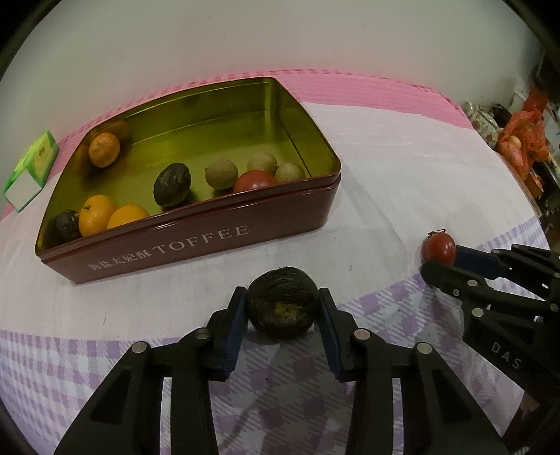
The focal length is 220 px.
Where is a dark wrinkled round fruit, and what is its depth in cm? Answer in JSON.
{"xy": [282, 299], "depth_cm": 10.5}
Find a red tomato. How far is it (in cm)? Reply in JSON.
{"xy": [253, 179], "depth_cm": 14.1}
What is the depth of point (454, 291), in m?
0.101
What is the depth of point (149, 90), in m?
0.282
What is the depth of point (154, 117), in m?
0.192
